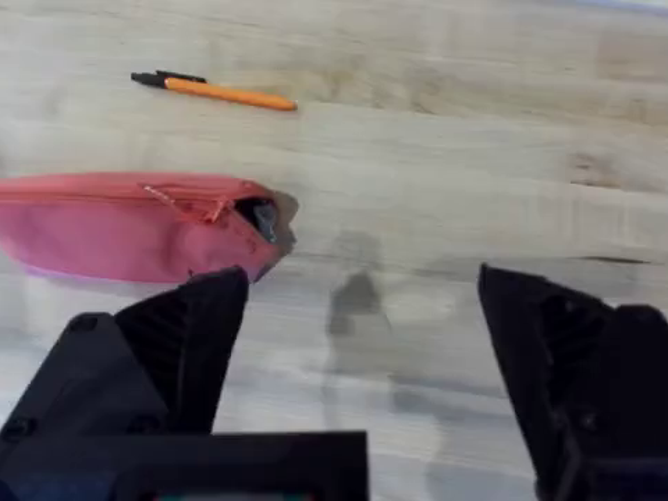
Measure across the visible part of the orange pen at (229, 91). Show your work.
True size ≈ 14.6 cm
Edges: (133, 74), (296, 104)
Size in pixels = √((296 - 133)² + (104 - 74)²) = 166 px
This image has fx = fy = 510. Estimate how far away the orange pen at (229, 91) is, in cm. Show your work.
Distance from the camera = focal length · true size / size in pixels = 510 · 14.6 / 166 = 44.9 cm
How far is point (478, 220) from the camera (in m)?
0.419
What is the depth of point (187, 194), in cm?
34.5
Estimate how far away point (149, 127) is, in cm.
44.4
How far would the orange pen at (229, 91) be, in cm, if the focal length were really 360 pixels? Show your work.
Distance from the camera = focal length · true size / size in pixels = 360 · 14.6 / 166 = 31.7 cm
